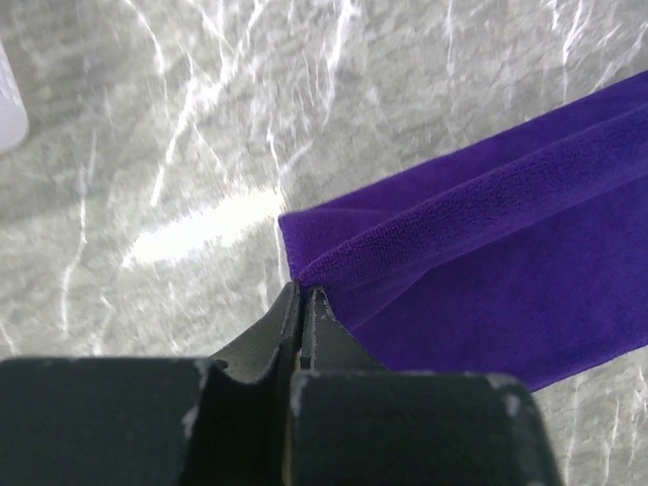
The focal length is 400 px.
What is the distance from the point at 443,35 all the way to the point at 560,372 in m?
0.233

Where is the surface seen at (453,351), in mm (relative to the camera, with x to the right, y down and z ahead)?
(85, 69, 256)

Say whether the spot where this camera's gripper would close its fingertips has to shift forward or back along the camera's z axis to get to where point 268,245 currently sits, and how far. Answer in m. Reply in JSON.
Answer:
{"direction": "forward", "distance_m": 0.107}

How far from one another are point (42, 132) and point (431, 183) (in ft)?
0.808

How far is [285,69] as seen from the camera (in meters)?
0.250

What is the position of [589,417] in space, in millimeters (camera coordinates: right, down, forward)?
(186, 120, 272)

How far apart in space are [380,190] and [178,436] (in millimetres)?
228

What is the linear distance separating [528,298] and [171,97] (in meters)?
0.262

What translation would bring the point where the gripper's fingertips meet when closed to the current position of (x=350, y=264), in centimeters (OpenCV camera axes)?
(1.7, -1.0, 0.7)

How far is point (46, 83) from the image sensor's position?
0.245 metres

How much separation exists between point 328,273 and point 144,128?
0.564 ft

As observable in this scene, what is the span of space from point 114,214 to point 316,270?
0.547ft

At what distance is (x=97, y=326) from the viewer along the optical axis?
0.838 ft

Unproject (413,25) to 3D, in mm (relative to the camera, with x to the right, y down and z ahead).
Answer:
(58, -141, 251)

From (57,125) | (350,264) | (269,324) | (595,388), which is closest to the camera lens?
(269,324)

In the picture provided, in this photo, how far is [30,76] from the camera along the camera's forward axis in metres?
0.244

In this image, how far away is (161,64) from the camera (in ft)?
0.810

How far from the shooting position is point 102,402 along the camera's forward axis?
0.103ft

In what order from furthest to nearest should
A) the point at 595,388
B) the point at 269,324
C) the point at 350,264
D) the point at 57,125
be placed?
the point at 595,388
the point at 57,125
the point at 350,264
the point at 269,324

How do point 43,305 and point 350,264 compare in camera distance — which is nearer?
point 350,264

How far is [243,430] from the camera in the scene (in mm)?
53

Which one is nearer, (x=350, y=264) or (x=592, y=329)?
(x=350, y=264)

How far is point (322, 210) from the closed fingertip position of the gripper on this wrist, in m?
0.095

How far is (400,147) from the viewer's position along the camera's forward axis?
25.6 cm

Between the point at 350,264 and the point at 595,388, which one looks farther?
the point at 595,388

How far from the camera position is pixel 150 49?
246 mm

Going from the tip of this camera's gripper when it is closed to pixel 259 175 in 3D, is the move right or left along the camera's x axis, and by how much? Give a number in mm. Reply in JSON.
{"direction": "left", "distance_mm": 34}
